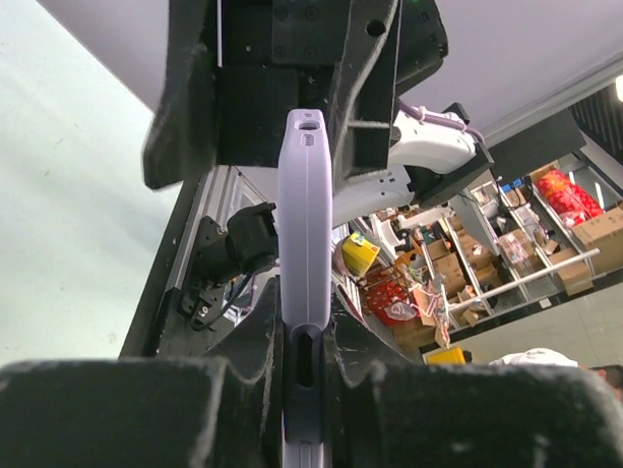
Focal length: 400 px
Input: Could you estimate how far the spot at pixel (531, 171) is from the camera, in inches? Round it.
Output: 39 in.
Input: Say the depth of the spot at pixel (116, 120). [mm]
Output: 605 mm.
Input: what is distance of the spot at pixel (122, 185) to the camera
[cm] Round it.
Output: 55 cm.
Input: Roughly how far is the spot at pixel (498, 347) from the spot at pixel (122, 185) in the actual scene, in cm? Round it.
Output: 466 cm.
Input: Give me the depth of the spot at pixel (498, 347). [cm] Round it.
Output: 436 cm.
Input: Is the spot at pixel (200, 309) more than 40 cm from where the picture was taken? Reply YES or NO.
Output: YES.
